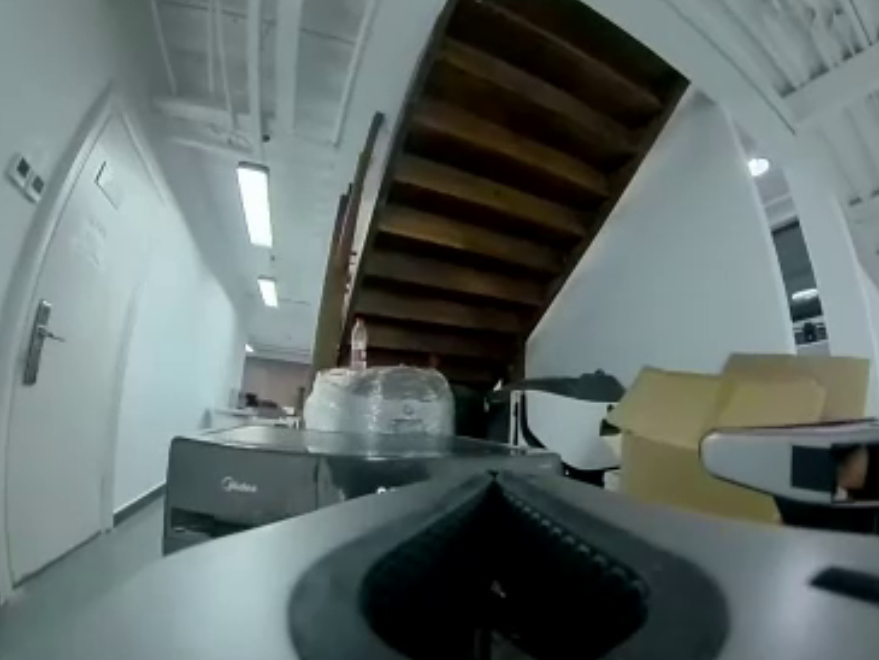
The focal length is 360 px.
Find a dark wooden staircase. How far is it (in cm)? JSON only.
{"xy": [533, 165], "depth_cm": 169.4}
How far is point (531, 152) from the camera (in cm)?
169.5
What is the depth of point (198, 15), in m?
1.183
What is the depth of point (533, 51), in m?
1.399
